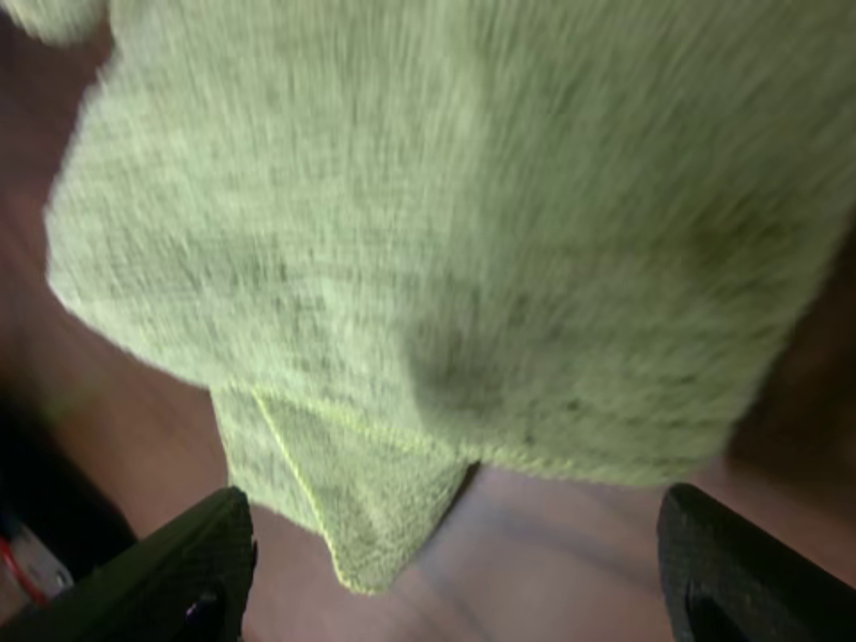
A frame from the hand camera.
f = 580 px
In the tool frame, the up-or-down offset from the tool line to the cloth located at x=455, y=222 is 4 centimeters up.
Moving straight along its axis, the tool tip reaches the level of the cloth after 3 centimeters.
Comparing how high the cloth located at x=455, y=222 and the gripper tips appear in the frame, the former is higher.
